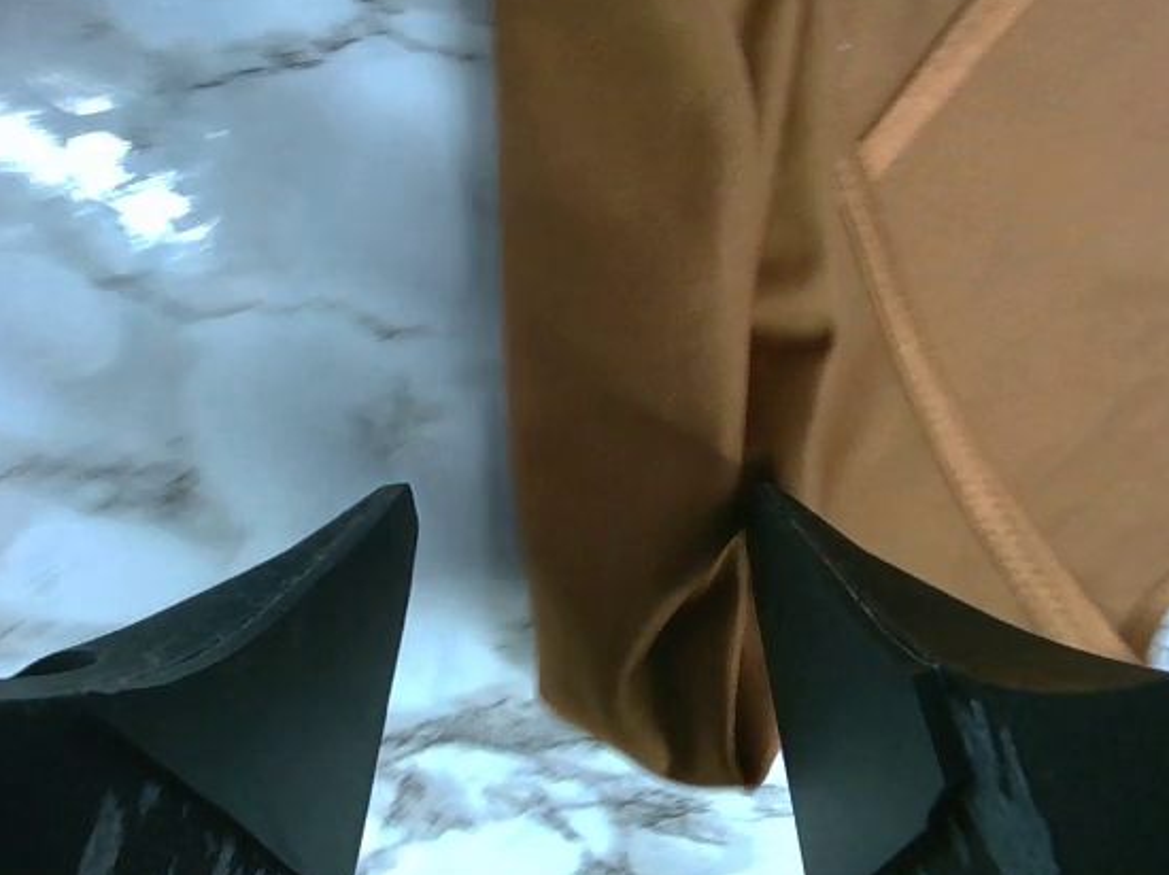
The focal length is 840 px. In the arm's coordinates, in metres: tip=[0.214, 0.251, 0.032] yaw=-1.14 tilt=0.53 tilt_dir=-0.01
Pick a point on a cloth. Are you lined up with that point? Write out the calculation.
Cloth: pixel (898, 196)
Where the gripper would land: (579, 507)
Offset right in the picture ≈ 0.069 m
Offset up in the picture ≈ 0.049 m
Picture right, in the arm's axes = (cos(yaw), sin(yaw)) = (cos(-1.14), sin(-1.14)) = (0.418, -0.909)
Picture up, in the arm's axes = (-sin(yaw), cos(yaw)) = (0.909, 0.418)
Move = offset right × picture right + offset up × picture up = 0.069 × (0.418, -0.909) + 0.049 × (0.909, 0.418) = (0.073, -0.042) m
Goal = tip + move = (0.214, 0.251) + (0.073, -0.042) = (0.287, 0.209) m
Distance to move = √(0.073² + (-0.042)²) = 0.084 m
Lined up (within 0.02 m)? 0.084 ≥ 0.02, so no
